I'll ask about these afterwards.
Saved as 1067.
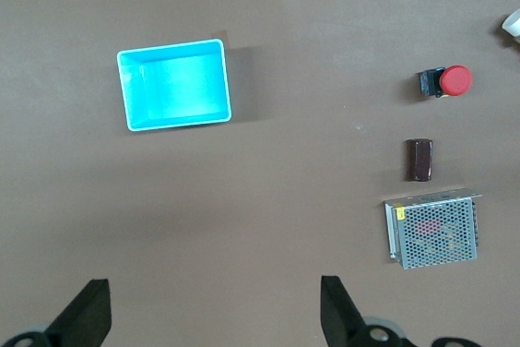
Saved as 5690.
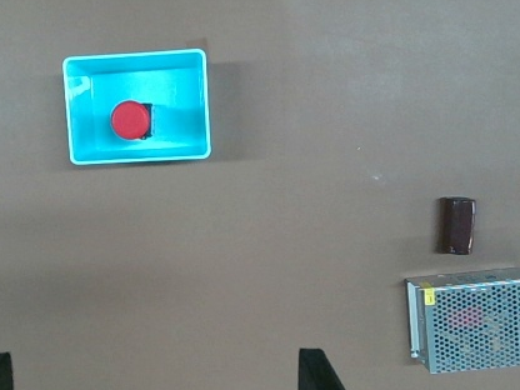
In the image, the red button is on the left.
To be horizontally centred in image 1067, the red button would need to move left.
